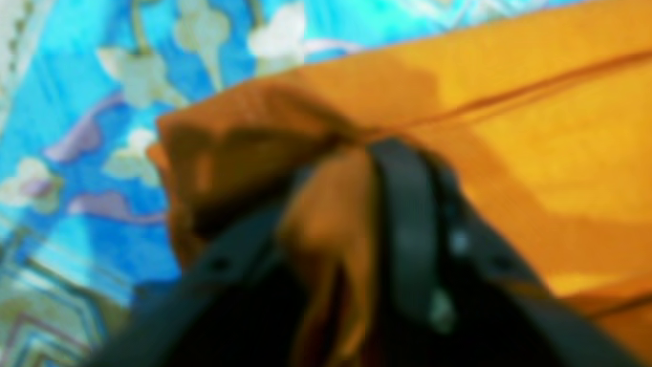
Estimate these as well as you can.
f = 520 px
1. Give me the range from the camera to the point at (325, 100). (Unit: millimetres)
108 millimetres
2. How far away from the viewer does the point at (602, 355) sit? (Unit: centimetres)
6.5 centimetres
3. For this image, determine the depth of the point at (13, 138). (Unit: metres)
0.126 metres
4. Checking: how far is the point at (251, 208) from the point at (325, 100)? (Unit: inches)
1.1 inches
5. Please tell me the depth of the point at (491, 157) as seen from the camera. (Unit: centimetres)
10.8 centimetres
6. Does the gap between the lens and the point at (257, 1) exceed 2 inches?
yes
